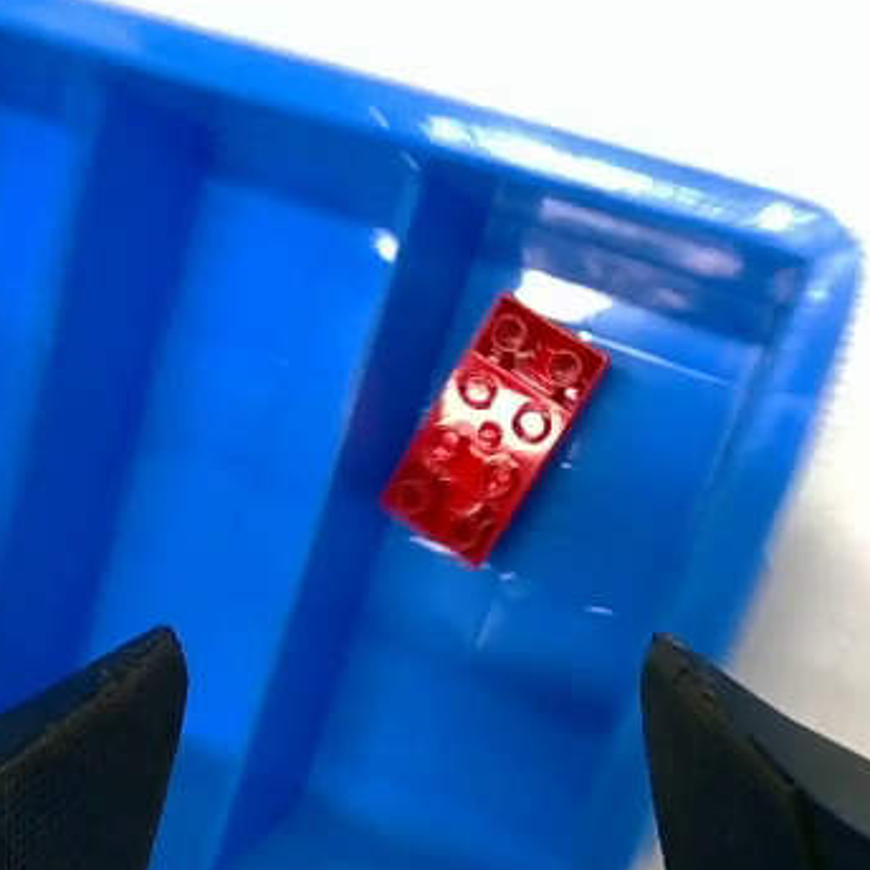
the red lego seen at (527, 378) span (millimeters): 64
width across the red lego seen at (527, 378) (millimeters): 33
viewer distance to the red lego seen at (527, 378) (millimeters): 258
